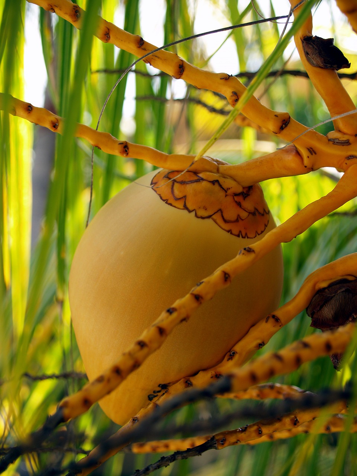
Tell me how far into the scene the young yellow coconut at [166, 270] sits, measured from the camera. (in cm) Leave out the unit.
53.7
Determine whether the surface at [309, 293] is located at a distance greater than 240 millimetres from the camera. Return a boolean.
True
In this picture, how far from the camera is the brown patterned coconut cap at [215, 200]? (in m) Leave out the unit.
0.563
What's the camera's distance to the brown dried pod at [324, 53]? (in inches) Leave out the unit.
19.7
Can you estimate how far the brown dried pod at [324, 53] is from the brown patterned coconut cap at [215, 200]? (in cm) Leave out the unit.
14.2
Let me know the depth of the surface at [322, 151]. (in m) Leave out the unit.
0.518
